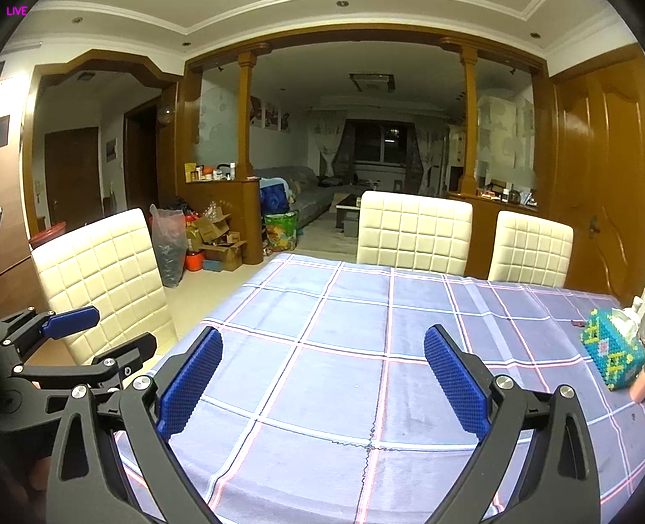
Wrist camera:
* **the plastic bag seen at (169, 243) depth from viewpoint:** 2.04 m
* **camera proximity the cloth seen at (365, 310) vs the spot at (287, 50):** The cloth seen at (365, 310)
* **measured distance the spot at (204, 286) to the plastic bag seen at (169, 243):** 0.51 m
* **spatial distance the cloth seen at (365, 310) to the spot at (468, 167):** 1.84 m
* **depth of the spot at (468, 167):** 1.74 m
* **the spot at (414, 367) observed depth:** 0.37 m
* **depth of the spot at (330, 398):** 0.32 m
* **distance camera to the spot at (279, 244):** 2.85 m
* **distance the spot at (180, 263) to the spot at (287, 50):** 2.70 m
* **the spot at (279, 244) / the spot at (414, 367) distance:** 2.58 m
